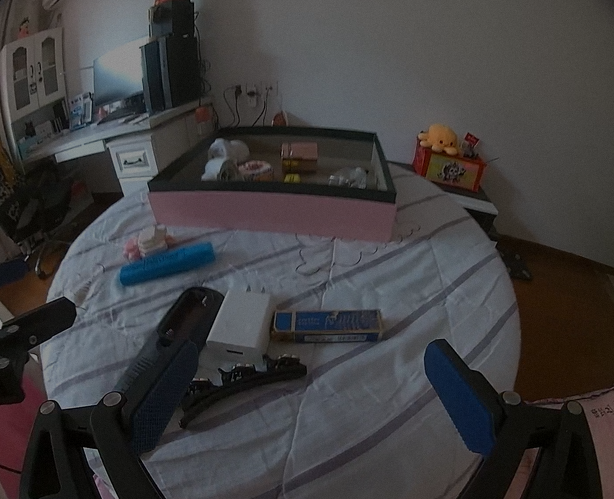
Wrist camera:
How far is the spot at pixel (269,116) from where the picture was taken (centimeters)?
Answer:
129.7
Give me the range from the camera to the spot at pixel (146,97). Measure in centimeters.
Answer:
96.0
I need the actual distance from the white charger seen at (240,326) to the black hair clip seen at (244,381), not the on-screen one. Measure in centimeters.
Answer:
3.8
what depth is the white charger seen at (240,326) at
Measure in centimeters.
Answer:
17.5
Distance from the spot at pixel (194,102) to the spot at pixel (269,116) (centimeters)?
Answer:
39.9
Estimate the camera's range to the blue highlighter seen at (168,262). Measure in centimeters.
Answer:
23.2
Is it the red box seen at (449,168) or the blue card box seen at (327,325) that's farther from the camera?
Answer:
red box
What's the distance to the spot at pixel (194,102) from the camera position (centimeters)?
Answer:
111.5
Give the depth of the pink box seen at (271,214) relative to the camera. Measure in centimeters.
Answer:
27.8
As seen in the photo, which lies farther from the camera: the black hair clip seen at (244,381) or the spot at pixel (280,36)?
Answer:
spot at pixel (280,36)
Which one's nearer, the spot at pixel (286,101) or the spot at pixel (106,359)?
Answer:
spot at pixel (106,359)
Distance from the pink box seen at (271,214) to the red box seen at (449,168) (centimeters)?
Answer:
111.4
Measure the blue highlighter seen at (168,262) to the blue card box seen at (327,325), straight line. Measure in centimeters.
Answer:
15.7
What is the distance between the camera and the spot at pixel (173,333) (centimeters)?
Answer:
17.5
